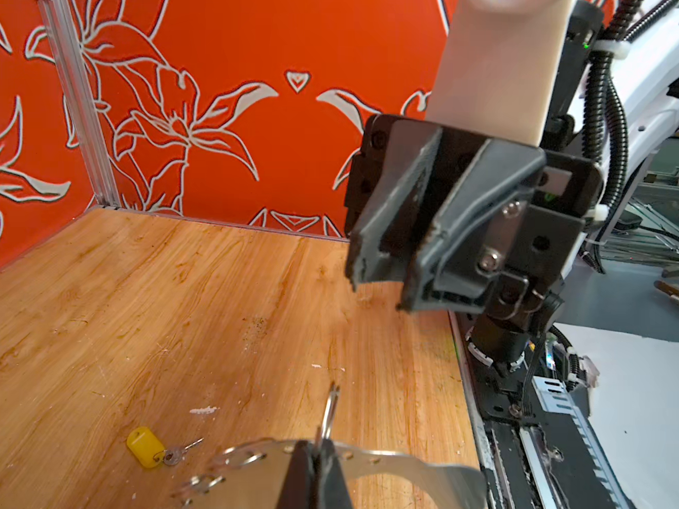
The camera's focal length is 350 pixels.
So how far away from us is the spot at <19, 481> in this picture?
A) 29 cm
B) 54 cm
A) 29 cm
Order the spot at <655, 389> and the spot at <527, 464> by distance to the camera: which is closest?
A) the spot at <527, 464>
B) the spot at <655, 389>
A) the spot at <527, 464>
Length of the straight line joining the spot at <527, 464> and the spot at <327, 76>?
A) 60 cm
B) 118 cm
A) 60 cm
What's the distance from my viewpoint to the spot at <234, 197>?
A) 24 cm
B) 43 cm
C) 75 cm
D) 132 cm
C) 75 cm
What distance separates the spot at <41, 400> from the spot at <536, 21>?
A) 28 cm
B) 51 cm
B) 51 cm
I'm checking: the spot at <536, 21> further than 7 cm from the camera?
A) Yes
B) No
A) Yes
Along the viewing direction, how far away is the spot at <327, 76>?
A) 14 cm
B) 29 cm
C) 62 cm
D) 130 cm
C) 62 cm
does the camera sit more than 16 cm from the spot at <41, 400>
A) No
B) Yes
B) Yes
